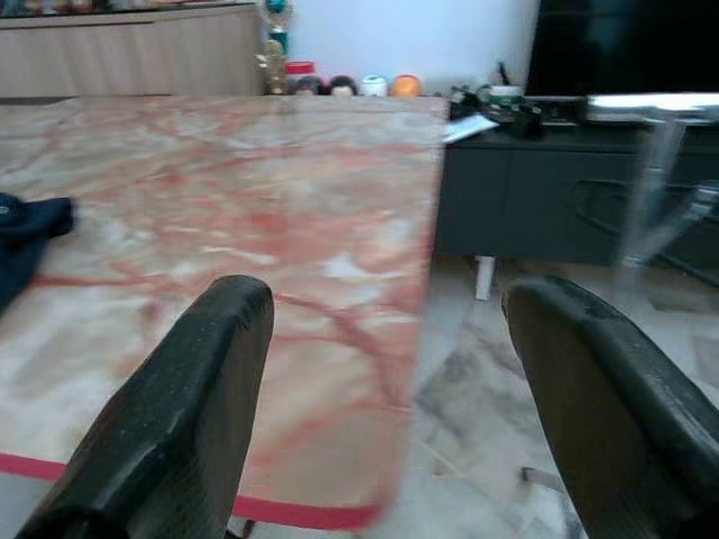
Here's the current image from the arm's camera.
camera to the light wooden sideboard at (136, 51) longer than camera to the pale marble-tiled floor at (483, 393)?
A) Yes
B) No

B)

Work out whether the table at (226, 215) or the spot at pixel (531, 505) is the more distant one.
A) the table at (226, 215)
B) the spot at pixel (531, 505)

B)

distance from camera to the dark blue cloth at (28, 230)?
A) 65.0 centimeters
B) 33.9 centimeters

B)

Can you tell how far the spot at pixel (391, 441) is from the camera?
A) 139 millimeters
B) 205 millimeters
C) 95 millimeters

B)

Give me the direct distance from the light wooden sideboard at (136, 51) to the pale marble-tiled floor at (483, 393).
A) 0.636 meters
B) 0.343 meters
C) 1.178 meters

C)

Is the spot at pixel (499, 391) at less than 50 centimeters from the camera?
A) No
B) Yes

A)

